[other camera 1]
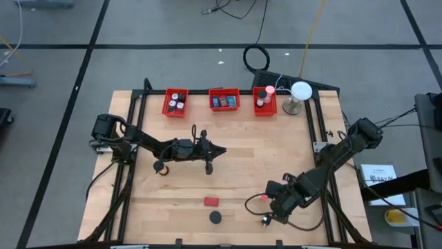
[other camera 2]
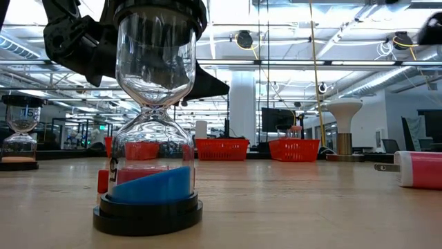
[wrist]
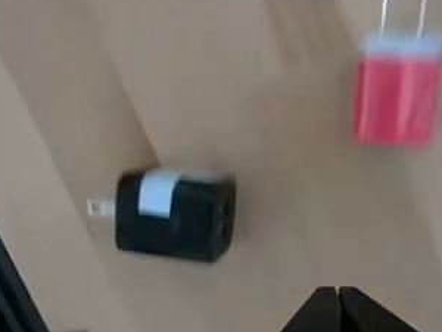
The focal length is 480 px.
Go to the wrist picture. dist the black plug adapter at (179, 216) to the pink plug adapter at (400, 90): 3.6 in.
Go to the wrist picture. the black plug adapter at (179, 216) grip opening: 1.3 in.
